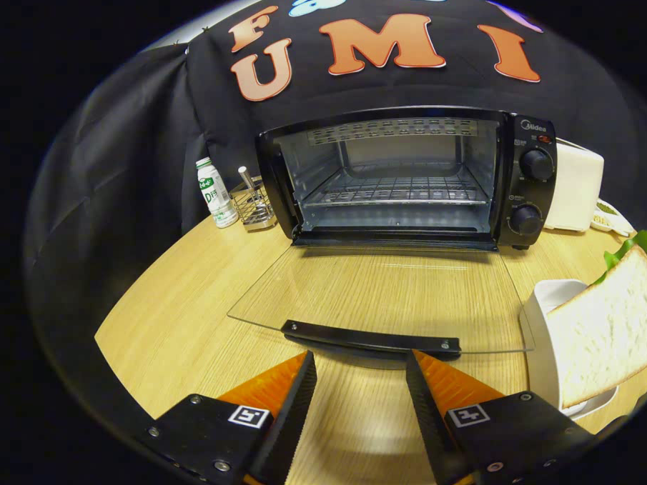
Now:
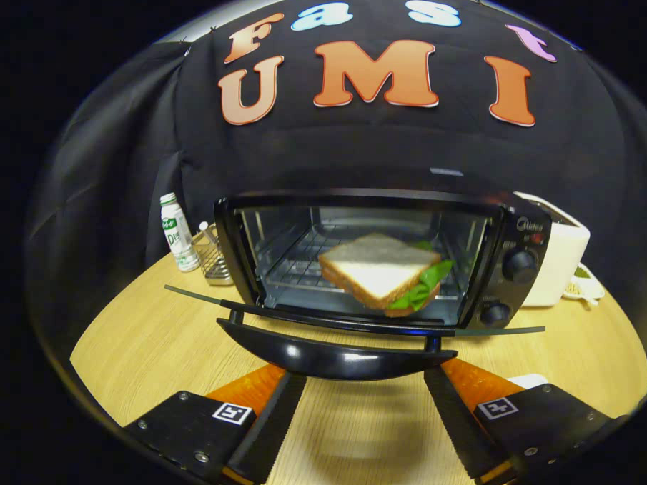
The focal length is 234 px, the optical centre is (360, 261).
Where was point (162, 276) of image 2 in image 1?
[198, 238]
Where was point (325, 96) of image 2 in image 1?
[339, 66]
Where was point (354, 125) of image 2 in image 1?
[371, 87]
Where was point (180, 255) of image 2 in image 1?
[218, 211]
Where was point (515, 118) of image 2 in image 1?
[521, 75]
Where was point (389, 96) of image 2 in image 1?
[399, 60]
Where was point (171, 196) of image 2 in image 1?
[206, 160]
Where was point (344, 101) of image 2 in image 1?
[357, 68]
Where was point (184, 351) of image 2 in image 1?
[222, 288]
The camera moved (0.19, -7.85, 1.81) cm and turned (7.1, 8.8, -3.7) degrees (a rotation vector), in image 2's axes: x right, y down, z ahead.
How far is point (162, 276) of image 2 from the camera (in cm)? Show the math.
Match in image 1: (198, 238)
Lens distortion: too large to triangulate
Estimated depth: about 37.0 cm
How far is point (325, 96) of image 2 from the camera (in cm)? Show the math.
Match in image 1: (339, 66)
Lens distortion: too large to triangulate
Estimated depth: about 48.7 cm
